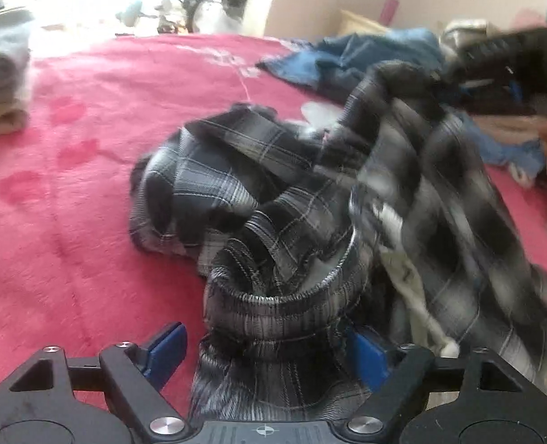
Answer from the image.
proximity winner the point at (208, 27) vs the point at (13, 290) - the point at (13, 290)
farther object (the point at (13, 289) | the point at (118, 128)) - the point at (118, 128)
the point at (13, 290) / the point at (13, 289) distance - 1 mm
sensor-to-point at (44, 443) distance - 43 mm
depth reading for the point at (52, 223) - 194 mm
